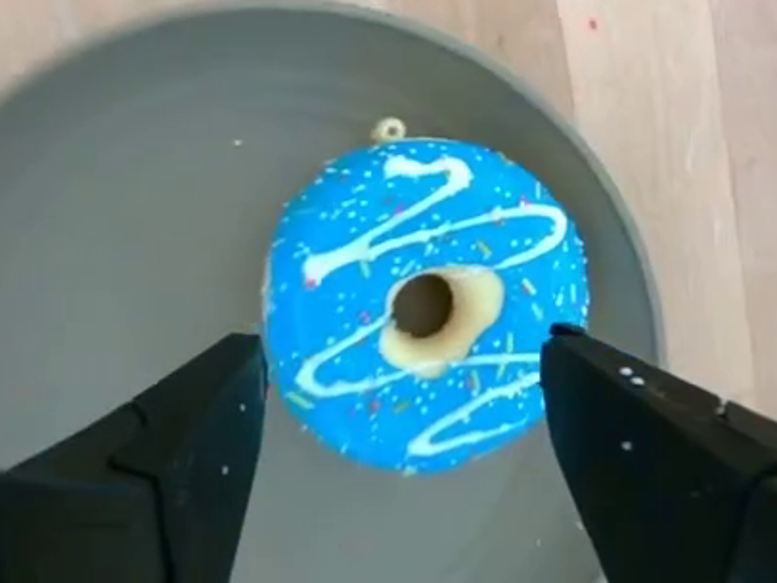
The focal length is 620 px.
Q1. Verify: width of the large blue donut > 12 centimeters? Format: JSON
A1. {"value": false}

